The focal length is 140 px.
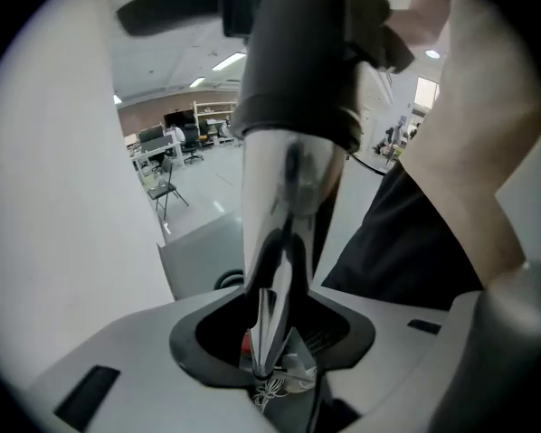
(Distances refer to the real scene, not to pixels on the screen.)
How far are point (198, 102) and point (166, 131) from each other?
2.59 m

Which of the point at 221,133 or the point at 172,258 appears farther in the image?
the point at 221,133

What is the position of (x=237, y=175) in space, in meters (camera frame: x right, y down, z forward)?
(-0.747, -0.926, 2.983)

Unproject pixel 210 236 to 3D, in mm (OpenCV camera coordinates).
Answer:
(-598, 198, 1286)

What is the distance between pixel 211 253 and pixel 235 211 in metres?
0.61

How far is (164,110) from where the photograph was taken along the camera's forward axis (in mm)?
3722

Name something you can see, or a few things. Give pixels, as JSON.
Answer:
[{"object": "shiny wand", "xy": [283, 194]}, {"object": "dark collar", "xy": [297, 77]}]

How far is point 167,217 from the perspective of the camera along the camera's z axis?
191.8 centimetres

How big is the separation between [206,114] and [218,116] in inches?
18.66

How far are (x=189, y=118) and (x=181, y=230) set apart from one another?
508.1cm

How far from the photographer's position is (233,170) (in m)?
3.21

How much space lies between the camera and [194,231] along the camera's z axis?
1321mm

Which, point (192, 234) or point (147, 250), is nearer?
point (147, 250)

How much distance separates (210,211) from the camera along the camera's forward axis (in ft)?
6.75

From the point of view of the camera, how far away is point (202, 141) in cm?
441.0

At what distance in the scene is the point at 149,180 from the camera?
271.2 cm

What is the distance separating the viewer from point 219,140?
4734mm

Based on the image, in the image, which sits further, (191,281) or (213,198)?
(213,198)
